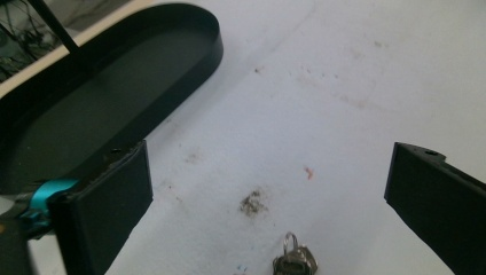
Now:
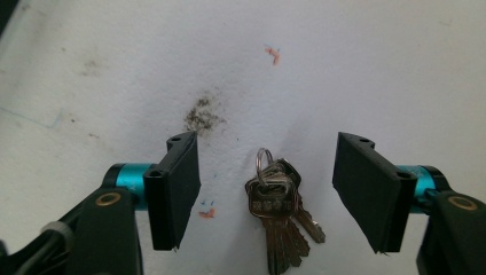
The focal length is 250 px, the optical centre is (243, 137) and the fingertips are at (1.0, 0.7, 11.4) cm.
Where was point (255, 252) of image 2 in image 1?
out of view
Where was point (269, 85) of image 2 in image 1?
[303, 191]
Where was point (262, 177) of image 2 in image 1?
[287, 255]
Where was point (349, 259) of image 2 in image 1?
out of view
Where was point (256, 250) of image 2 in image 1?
out of view
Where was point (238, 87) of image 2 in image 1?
[282, 189]
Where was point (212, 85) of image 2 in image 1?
[264, 184]
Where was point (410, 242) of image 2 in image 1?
out of view
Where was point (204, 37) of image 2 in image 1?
[265, 153]
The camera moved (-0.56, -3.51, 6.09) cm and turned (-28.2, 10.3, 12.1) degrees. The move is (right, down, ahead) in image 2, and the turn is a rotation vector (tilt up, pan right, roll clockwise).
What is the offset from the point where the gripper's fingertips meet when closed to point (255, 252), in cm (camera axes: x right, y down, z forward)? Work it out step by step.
In image 1: out of view, so can't triangulate
Depth by eye ≈ 13.7 cm
Right of the camera = (x - centre x) * depth / focal length = (255 - 243) * 13.7 / 250 = 0.7 cm
Down from the camera = (y - centre y) * depth / focal length = (252 - 137) * 13.7 / 250 = 6.3 cm
From the fingertips = (right, down, depth) - fingertips = (0.7, 6.3, 13.7) - (1.0, 0.7, 11.4) = (-0.3, 5.6, 2.3) cm
Would closing now pinch that exact spot? no
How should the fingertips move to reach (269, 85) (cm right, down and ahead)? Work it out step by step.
In image 1: (303, 191)
Lens distortion: small
Corrected for the turn = (303, 191) rotated by (28.2, -10.3, -12.1) degrees = (254, 57)
Disparity in y = 57 - 85 = -28 px
Pixels from centre = 57 - 137 = -80 px
Depth = (focal length * move down - pixels from centre * move ahead) / disparity = (250 * (-3.51) - (-80) * 6.09) / (-28) = (-877.5 - (-487.2)) / (-28) = -390.3 / (-28) = 13.9 cm
Right of the camera = (x - centre x) * depth / focal length = (269 - 243) * 13.9 / 250 = 1.4 cm
Down from the camera = (y - centre y) * depth / focal length = (85 - 137) * 13.9 / 250 = -2.9 cm
From the fingertips = (right, down, depth) - fingertips = (1.4, -2.9, 13.9) - (1.0, 0.7, 11.4) = (0.4, -3.6, 2.5) cm
Would closing now pinch that exact spot? no
